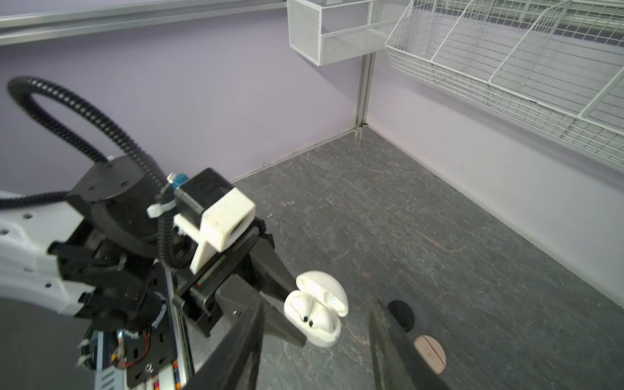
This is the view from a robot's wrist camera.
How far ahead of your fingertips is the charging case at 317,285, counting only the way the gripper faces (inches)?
2.5 in ahead.
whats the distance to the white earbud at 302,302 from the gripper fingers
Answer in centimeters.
8.6 cm in a straight line.
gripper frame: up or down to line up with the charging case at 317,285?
It's down.
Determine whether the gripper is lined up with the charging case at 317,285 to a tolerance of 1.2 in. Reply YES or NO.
NO
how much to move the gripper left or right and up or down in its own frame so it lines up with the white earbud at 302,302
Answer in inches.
It's 0.3 in to the left and 2.6 in down in the gripper's frame.
